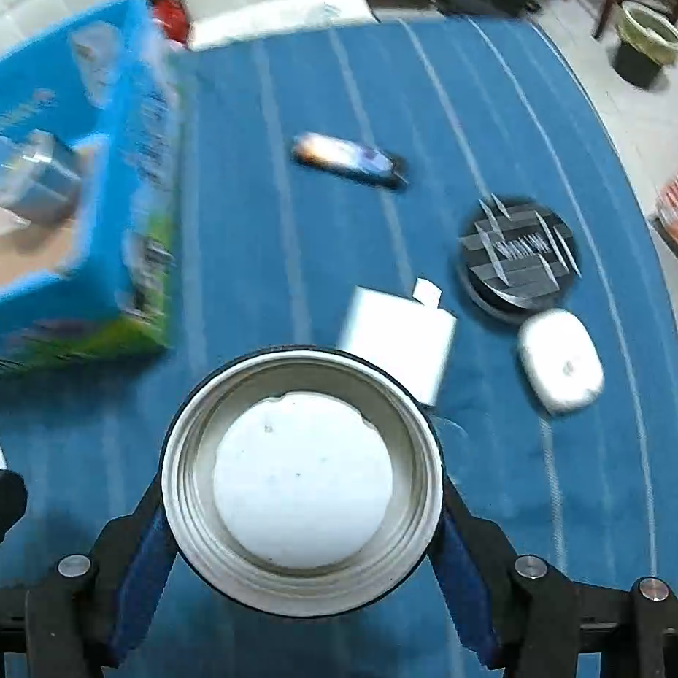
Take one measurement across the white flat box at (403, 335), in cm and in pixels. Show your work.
Physical size ≈ 5.6 cm
Edges: (346, 317), (450, 351)
Size in pixels = √((450 - 346)² + (351 - 317)²) = 109 px
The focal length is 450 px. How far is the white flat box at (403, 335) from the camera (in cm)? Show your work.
Distance = focal length × physical size / size in pixels = 450 × 5.6 / 109 = 23.1 cm
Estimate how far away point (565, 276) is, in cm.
21.8
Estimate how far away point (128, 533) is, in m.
0.08
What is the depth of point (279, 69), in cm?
31.4
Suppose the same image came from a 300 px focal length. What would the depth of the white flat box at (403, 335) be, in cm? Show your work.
Distance = focal length × physical size / size in pixels = 300 × 5.6 / 109 = 15.4 cm
